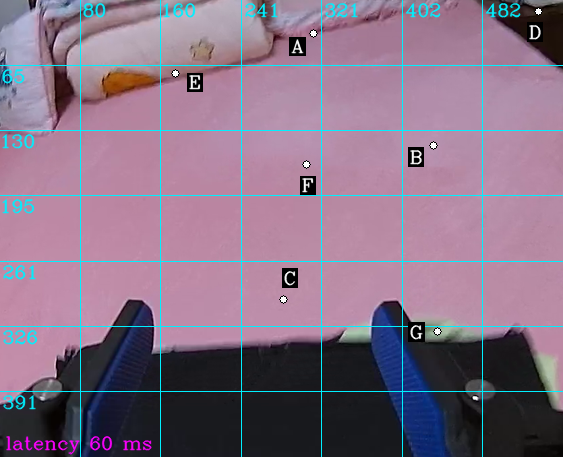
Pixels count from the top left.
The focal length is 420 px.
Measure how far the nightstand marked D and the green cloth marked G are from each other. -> In the real scene, the nightstand marked D and the green cloth marked G are separated by 1333 mm, point to point.
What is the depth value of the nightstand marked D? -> Measured from the camera, the nightstand marked D is 1107 mm away.
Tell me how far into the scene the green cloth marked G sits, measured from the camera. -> The green cloth marked G lies at roughly 406 mm from the camera.
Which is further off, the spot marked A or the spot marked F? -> Of the spot marked A and the spot marked F, the more distant from the viewpoint is the spot marked A.
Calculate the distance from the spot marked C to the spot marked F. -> Between the spot marked C and the spot marked F, the distance is 268 mm.
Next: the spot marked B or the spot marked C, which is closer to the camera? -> Comparing the spot marked B and the spot marked C, the smaller distance from the camera belongs to the spot marked C.
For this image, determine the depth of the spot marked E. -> In camera coordinates, the spot marked E has a depth of 1052 mm.
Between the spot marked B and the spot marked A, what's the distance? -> The 3D distance between the spot marked B and the spot marked A comes to 664 mm.
